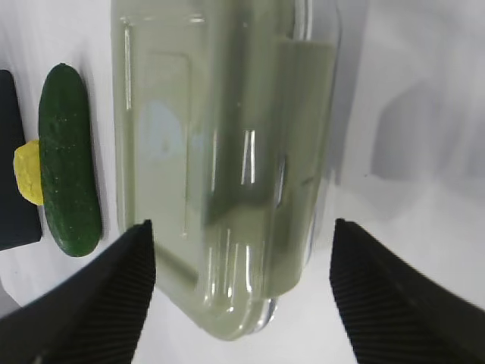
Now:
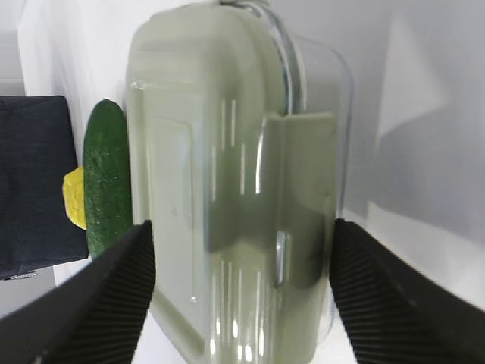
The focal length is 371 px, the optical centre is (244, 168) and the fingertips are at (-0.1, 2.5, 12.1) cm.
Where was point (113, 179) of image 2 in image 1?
[71, 146]
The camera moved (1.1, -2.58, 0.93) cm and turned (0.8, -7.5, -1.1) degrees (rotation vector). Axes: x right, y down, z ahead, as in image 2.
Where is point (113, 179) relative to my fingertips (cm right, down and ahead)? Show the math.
Same point in image 1: (71, 146)
Lens distortion: small
Without the rotation = (71, 146) rotated by (-0.8, 7.5, 1.1) degrees = (128, 149)
Shift in y = 149 - 179 = -30 px
Pixels from centre = 149 - 168 = -19 px
Depth = (focal length * move down - pixels from centre * move ahead) / shift = (371 * (-2.58) - (-19) * 0.93) / (-30) = (-957.18 - (-17.67)) / (-30) = -939.51 / (-30) = 31.3 cm
Right of the camera = (x - centre x) * depth / focal length = (113 - 244) * 31.3 / 371 = -11.1 cm
Down from the camera = (y - centre y) * depth / focal length = (179 - 168) * 31.3 / 371 = 0.9 cm
From the fingertips = (right, down, depth) - fingertips = (-11.1, 0.9, 31.3) - (-0.1, 2.5, 12.1) = (-11.0, -1.6, 19.2) cm
Between the fingers? no
